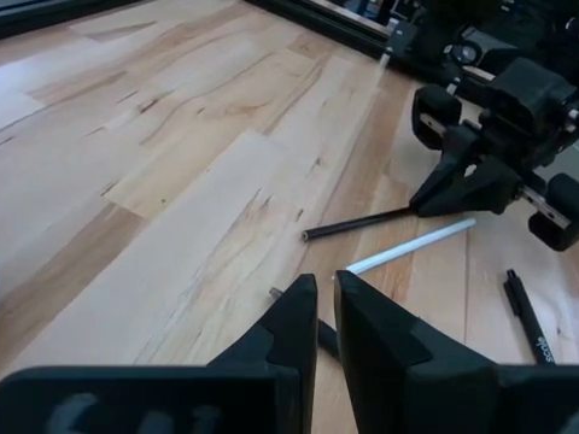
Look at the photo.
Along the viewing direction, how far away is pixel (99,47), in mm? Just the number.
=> 387
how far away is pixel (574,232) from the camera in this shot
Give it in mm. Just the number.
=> 295
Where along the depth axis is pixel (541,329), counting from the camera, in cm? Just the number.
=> 27.9
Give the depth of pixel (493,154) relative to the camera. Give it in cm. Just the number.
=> 33.3
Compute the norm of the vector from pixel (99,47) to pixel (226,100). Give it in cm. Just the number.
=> 13.8
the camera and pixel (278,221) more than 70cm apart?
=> Nope
